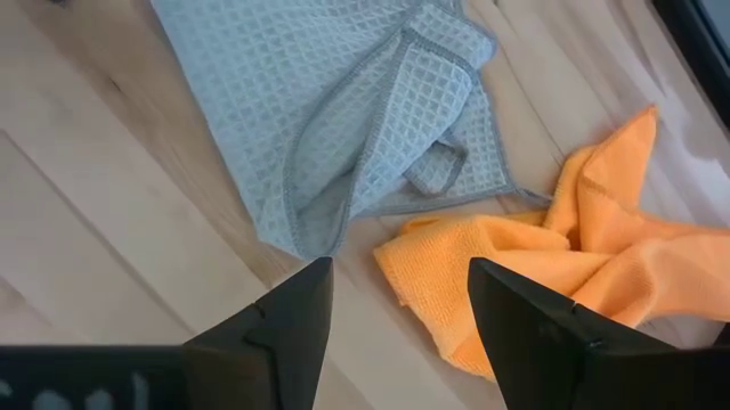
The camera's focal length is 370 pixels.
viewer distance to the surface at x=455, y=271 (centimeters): 21.5
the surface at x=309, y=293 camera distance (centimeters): 7.8
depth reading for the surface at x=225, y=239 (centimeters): 20.7
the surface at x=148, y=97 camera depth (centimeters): 20.0
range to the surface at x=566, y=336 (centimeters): 6.2
